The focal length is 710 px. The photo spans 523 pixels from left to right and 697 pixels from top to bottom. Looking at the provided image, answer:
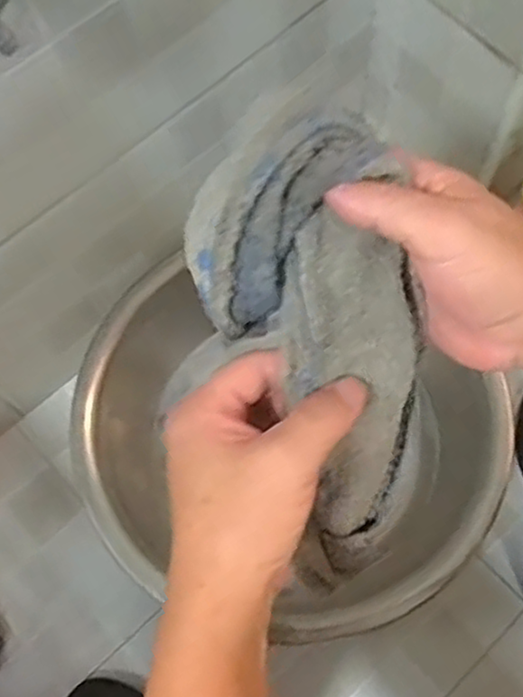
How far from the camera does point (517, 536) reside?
82.9cm

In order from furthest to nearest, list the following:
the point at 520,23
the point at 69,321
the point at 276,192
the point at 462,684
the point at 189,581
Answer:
the point at 69,321 > the point at 462,684 > the point at 520,23 > the point at 276,192 > the point at 189,581

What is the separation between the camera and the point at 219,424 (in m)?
0.328

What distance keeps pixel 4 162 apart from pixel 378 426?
1.307 ft

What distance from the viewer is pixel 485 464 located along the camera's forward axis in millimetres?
747

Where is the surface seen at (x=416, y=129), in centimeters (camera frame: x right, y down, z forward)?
(19.8, -27.5, 92.2)

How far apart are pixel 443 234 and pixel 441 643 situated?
61.7 cm

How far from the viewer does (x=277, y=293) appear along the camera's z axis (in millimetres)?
360

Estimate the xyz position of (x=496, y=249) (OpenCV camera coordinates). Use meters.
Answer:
(0.103, -0.043, 0.312)

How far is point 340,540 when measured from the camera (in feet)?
1.436

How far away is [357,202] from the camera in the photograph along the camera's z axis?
0.323m

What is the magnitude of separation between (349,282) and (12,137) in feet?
1.196

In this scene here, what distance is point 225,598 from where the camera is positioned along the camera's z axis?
30.4cm

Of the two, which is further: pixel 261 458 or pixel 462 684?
pixel 462 684

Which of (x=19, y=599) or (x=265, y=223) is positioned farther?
(x=19, y=599)

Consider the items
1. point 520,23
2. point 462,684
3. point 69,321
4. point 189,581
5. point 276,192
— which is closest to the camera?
point 189,581

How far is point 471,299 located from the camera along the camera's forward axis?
1.050 ft

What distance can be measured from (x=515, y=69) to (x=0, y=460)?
726 millimetres

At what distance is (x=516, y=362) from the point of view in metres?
0.342

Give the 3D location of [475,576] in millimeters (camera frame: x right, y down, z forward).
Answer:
(246, 262, 784)

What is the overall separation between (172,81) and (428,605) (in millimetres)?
606

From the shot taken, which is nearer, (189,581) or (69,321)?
(189,581)

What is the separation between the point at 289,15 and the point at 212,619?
571 millimetres
